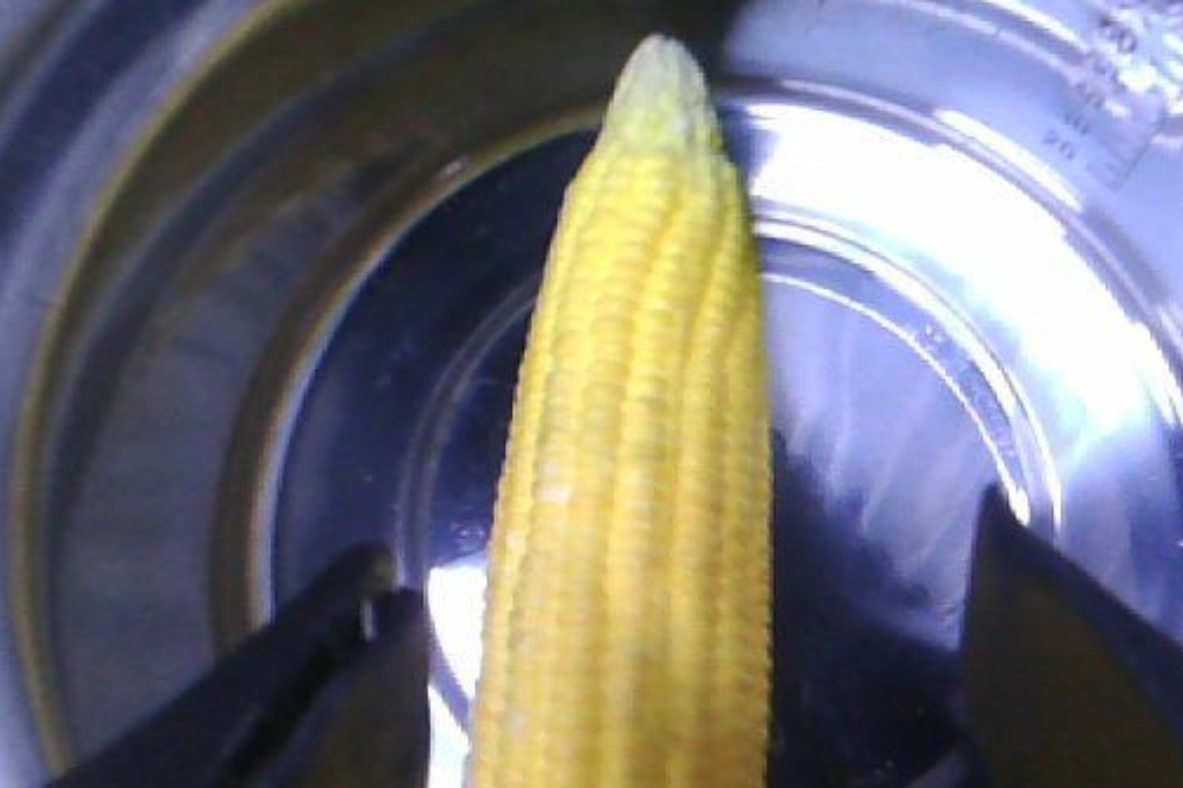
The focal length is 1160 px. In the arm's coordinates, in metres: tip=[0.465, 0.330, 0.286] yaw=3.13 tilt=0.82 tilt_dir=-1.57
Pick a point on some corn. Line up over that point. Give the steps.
Corn: pixel (624, 568)
Spot straight below the gripper: (700, 684)
Gap right in the image ≈ -0.010 m
Gap up in the image ≈ 0.015 m
Image right, in the arm's axes = (cos(yaw), sin(yaw)) = (cos(3.13), sin(3.13)) = (-1.000, 0.012)
Image up, in the arm's axes = (-sin(yaw), cos(yaw)) = (-0.012, -1.000)
Move = gap right × image right + gap up × image up = -0.010 × (-1.000, 0.012) + 0.015 × (-0.012, -1.000) = (0.010, -0.015) m
New position = tip + move = (0.465, 0.330) + (0.010, -0.015) = (0.475, 0.315) m
Length of the move = √(0.010² + (-0.015)²) = 0.018 m
Already lined up (within 0.02 m)? 0.018 < 0.02, so yes
